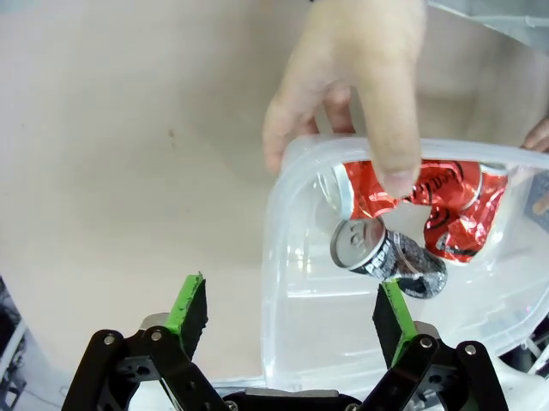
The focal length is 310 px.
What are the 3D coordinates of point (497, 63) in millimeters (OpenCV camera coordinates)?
(314, -206, 323)

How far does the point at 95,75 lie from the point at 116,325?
356 mm

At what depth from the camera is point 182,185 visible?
1.111 feet

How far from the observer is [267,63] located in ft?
0.970

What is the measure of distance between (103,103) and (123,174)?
0.274ft

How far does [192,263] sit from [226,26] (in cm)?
28.2

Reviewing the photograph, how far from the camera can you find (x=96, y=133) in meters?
0.296

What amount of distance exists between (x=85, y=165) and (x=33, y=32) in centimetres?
17.8

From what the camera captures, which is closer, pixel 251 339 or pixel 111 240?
pixel 111 240

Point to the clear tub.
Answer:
(272,249)

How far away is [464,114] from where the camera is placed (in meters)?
0.351

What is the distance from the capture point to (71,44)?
0.248 metres

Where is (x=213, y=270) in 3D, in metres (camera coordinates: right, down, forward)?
(-0.080, 0.078, 0.393)

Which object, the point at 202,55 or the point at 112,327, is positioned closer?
the point at 202,55

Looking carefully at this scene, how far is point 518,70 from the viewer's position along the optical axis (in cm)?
33.1

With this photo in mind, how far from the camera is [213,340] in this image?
0.452 metres

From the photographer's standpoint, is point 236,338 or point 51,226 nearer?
point 51,226

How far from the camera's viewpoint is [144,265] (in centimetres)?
37.6
